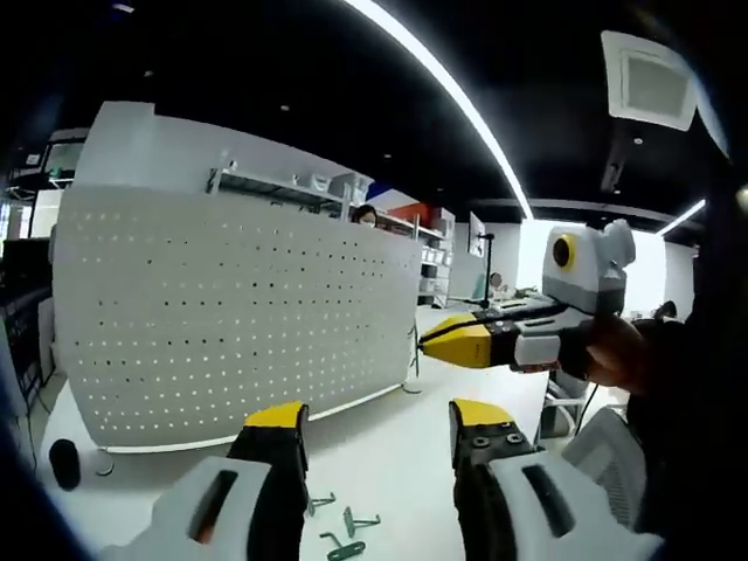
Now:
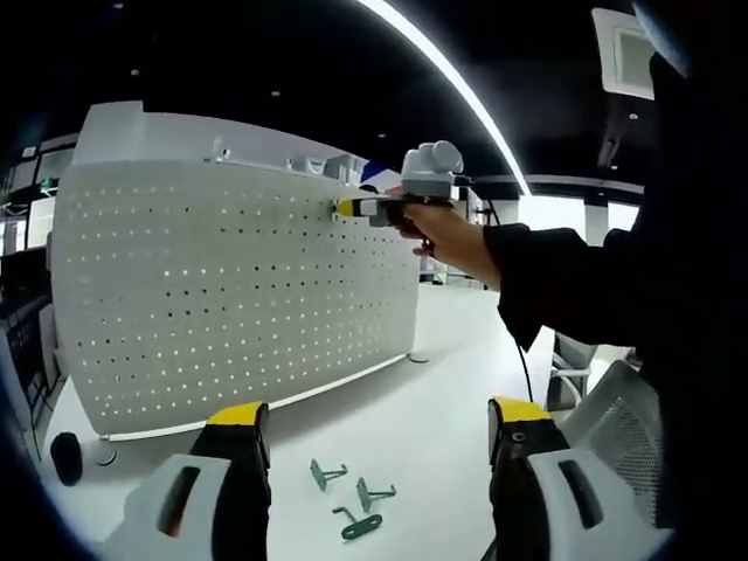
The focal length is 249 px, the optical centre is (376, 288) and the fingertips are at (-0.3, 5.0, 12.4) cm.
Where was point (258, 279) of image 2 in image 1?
[257, 295]
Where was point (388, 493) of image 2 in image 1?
[372, 522]
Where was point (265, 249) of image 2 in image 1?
[266, 266]
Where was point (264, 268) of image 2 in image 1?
[263, 284]
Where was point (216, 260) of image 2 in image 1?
[216, 274]
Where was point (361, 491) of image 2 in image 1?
[347, 519]
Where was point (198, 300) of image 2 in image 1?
[197, 311]
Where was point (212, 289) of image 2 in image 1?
[210, 301]
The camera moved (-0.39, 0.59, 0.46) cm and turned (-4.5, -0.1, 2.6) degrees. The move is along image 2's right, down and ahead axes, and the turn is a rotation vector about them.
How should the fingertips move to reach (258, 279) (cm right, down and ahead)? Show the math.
Same point in image 1: (257, 295)
Lens distortion: small
With the camera's turn undone = (257, 295) rotated by (4.5, 0.1, -2.6) degrees = (258, 281)
Shift in y = 281 − 279 = 2 px, too small to triangulate
Depth by eye ≈ 32.0 cm
Right of the camera ≈ -16.5 cm
Down from the camera ≈ -1.2 cm
Offset = (right, down, depth) − fingertips = (-16.5, -1.2, 32.0) − (-0.3, 5.0, 12.4) = (-16.2, -6.2, 19.6) cm
Would the fingertips close on that exact spot? no
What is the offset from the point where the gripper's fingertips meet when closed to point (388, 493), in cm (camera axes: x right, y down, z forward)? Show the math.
Same point in image 1: (372, 522)
Lens distortion: too large to triangulate
Depth by eye ≈ 20.6 cm
Right of the camera ≈ 1.3 cm
Down from the camera ≈ 22.9 cm
Offset = (right, down, depth) − fingertips = (1.3, 22.9, 20.6) − (-0.3, 5.0, 12.4) = (1.6, 17.9, 8.2) cm
Would the fingertips close on that exact spot? no
